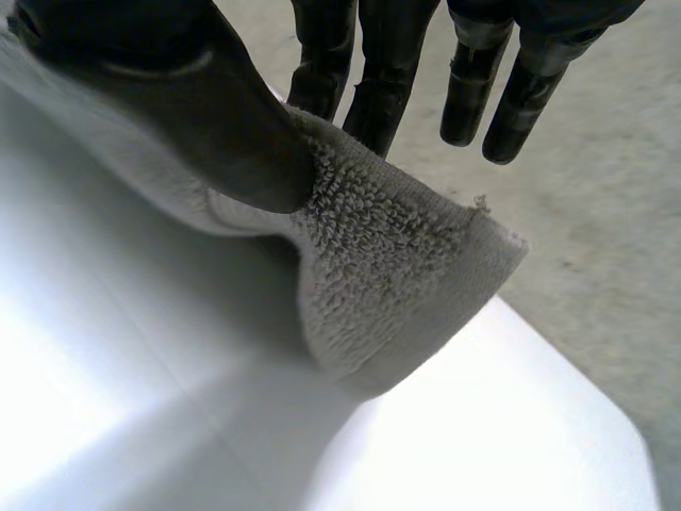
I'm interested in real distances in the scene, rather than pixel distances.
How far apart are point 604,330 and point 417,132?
1.371 feet

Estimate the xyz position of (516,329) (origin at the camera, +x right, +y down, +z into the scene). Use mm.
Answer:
(273, 118, 634)

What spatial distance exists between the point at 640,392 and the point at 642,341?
0.079m

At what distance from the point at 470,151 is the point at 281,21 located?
1.437ft

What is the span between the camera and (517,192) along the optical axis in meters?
0.638

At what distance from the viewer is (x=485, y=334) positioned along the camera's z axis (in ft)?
1.916

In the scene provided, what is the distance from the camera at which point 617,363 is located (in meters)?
0.614

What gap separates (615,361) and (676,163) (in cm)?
28.9

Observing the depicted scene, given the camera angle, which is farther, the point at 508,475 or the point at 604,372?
the point at 604,372

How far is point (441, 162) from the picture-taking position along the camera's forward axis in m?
0.688

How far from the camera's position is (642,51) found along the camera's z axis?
532mm

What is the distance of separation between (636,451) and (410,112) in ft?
1.969

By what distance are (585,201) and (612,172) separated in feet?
0.162

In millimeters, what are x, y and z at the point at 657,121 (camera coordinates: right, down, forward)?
(415, -169, 538)

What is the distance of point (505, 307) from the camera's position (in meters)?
0.664

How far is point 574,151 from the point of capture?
59.1 cm

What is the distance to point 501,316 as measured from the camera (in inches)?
25.08

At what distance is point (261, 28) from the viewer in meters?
0.812

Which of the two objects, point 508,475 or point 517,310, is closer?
point 508,475

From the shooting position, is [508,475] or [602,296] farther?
[602,296]

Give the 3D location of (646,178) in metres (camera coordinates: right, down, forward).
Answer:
(0.414, -0.099, 0.555)
